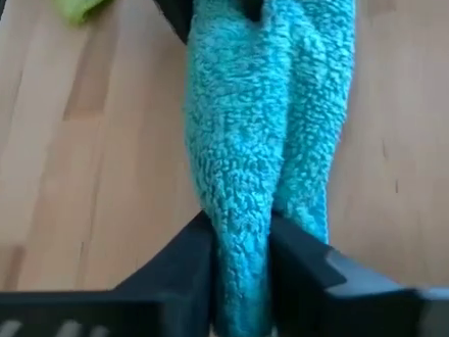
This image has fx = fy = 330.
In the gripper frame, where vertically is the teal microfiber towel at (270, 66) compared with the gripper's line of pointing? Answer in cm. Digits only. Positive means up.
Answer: 4.9
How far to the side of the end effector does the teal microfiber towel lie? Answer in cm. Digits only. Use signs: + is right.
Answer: 0.8
